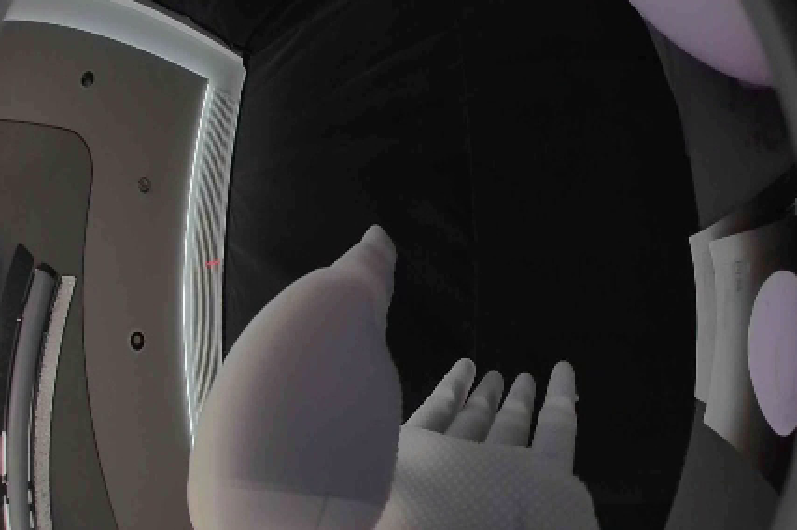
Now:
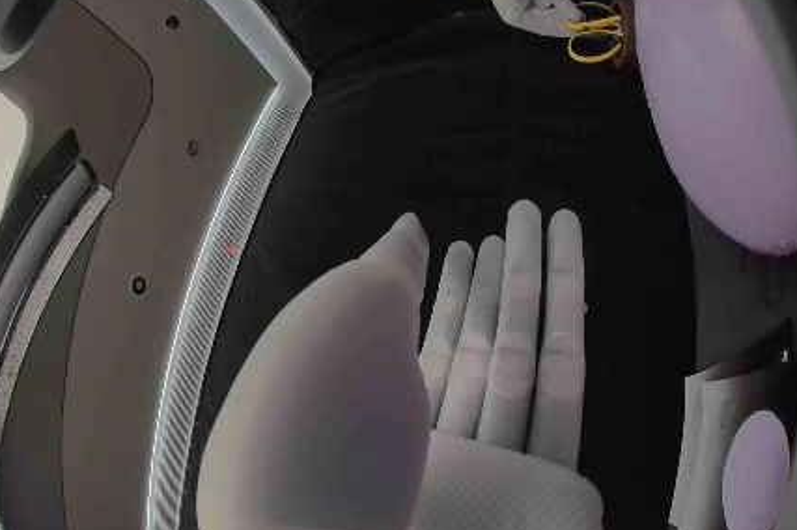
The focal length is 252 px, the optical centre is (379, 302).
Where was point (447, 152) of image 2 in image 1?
[393, 73]
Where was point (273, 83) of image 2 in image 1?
[203, 80]
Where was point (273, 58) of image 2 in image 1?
[196, 57]
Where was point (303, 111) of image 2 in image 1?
[241, 93]
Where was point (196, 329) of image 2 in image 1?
[203, 351]
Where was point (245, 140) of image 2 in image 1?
[193, 151]
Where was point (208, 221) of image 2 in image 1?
[181, 245]
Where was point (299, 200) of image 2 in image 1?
[261, 183]
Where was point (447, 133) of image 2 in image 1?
[388, 54]
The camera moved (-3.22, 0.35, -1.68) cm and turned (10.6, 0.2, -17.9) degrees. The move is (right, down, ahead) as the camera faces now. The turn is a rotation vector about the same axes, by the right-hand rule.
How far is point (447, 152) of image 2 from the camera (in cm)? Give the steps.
Match in image 1: (393, 73)
Lens distortion: too large to triangulate
Depth by eye ≈ 76.4 cm
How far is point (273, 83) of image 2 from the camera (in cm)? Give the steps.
Match in image 1: (203, 80)
Lens distortion: too large to triangulate
Depth by eye ≈ 119.9 cm
